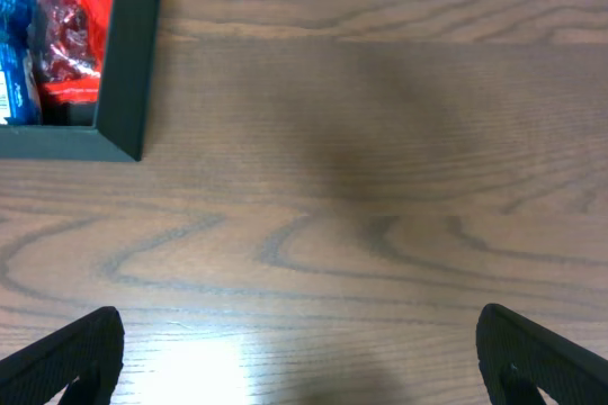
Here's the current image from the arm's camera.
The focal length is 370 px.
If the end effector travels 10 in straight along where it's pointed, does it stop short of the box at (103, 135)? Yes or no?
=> no
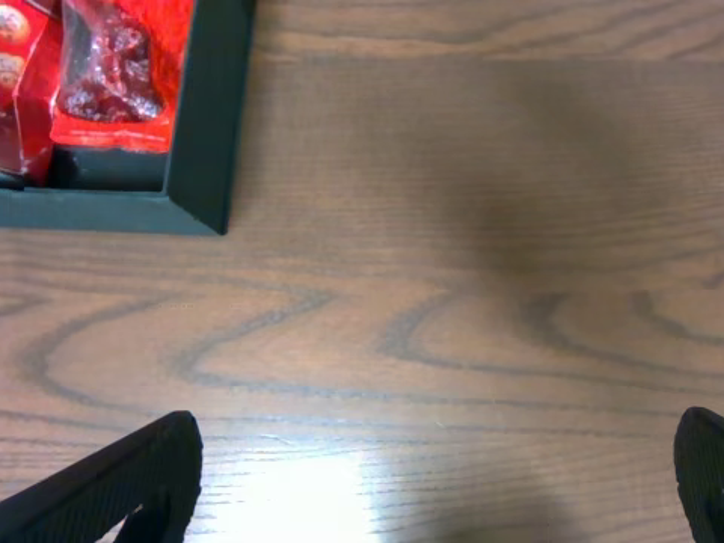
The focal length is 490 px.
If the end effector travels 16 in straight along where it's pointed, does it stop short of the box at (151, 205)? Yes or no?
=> no
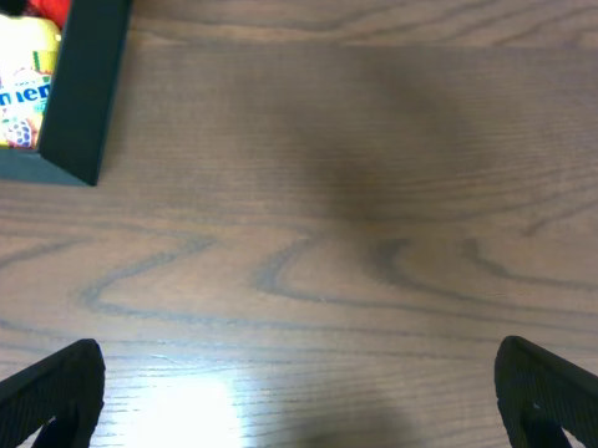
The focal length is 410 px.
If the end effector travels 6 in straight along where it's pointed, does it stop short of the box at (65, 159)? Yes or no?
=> yes
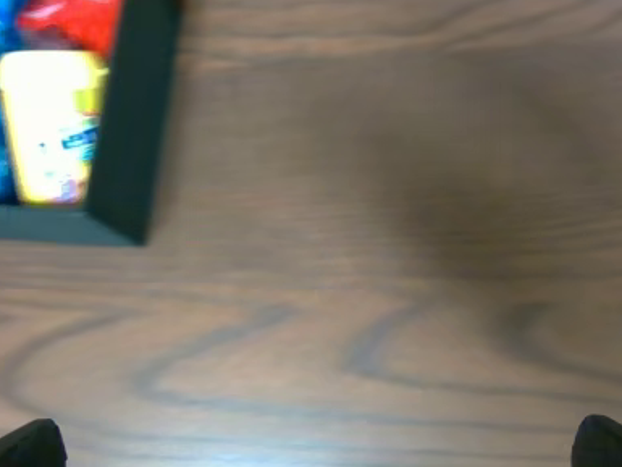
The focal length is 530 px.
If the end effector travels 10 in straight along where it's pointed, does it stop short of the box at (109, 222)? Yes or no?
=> no
